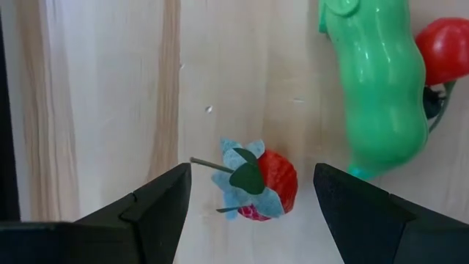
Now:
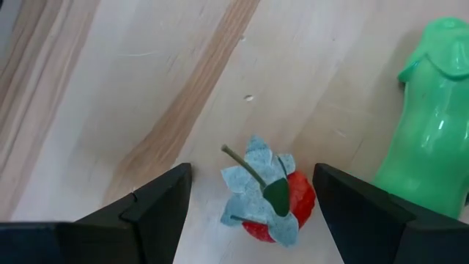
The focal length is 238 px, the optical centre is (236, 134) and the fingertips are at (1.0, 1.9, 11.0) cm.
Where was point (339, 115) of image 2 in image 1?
[289, 87]
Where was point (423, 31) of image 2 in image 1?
out of view
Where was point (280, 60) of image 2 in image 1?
[218, 67]
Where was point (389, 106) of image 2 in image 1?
[328, 58]
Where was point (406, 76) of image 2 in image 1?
[324, 27]
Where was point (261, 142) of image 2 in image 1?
[229, 141]
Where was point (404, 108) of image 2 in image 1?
[337, 54]
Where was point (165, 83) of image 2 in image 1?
[141, 129]
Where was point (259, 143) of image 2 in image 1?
[229, 142]
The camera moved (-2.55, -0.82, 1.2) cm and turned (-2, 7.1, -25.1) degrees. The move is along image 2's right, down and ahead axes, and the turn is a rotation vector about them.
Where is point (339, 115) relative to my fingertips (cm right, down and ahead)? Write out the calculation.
Same point in image 1: (289, 87)
Lens distortion: small
Without the rotation = (289, 87) rotated by (2, -7.1, 25.1) degrees = (276, 100)
Shift in x = 276 − 339 = -63 px
Pixels from centre = 276 − 236 = 40 px
Depth = (focal length × move right − pixels from centre × move ahead) / shift = (238 × (-2.55) − 40 × 1.2) / (-63) = (-606.9 − 48) / (-63) = -654.9 / (-63) = 10.4 cm
Right of the camera = (x − centre x) × depth / focal length = (339 − 236) × 10.4 / 238 = 4.5 cm
Down from the camera = (y − centre y) × depth / focal length = (115 − 134) × 10.4 / 238 = -0.8 cm
Offset = (right, down, depth) − fingertips = (4.5, -0.8, 10.4) − (1.0, 1.9, 11.0) = (3.5, -2.7, -0.6) cm
If I closed now, would that point be between the fingertips? no
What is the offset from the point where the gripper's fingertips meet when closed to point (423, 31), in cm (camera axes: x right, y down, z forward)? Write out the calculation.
Same point in image 1: out of view, so can't triangulate
Depth by eye ≈ 9.4 cm
Right of the camera = (x − centre x) × depth / focal length = (423 − 236) × 9.4 / 238 = 7.4 cm
Down from the camera = (y − centre y) × depth / focal length = (31 − 134) × 9.4 / 238 = -4.1 cm
Offset = (right, down, depth) − fingertips = (7.4, -4.1, 9.4) − (1.0, 1.9, 11.0) = (6.4, -6.0, -1.6) cm
If I closed now, would that point be between the fingertips? no
